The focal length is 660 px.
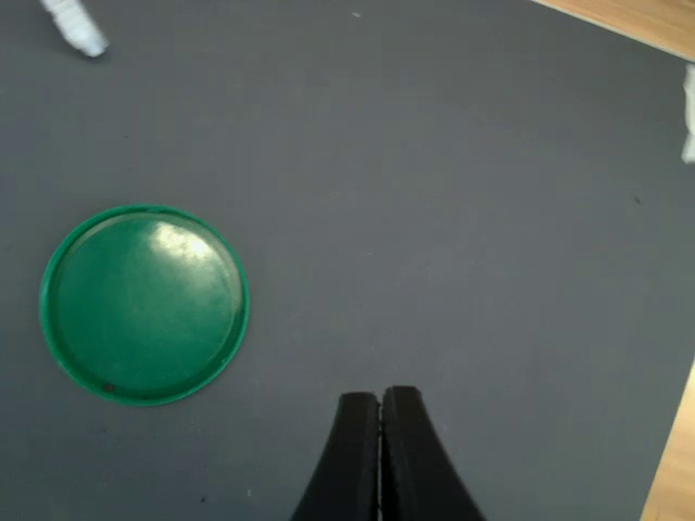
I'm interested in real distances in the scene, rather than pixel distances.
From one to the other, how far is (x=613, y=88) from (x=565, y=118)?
0.028 metres

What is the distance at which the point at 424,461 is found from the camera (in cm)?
9.0

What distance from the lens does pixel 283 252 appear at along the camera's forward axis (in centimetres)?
29.4

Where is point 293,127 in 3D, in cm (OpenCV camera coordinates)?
(-2.5, -6.1, 29.9)

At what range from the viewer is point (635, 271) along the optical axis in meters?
0.304

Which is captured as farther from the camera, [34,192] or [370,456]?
[34,192]

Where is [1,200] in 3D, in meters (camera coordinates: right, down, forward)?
(-0.150, -0.027, 0.287)

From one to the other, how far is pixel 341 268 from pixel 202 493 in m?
0.113

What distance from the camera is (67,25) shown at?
0.938 feet

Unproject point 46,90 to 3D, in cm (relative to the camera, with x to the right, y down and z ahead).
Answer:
(-13.3, -7.5, 29.3)

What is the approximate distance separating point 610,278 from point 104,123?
0.237 metres

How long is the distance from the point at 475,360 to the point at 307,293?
0.265ft

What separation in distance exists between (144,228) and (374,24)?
5.49 inches

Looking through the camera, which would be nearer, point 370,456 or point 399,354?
point 370,456

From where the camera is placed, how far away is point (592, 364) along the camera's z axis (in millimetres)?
299

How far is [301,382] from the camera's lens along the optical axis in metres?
0.290

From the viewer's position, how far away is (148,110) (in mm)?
295

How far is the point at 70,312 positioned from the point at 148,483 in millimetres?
80

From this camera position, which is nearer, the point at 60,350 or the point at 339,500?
the point at 339,500

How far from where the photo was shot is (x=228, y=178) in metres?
0.295

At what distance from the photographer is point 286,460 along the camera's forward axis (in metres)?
0.286
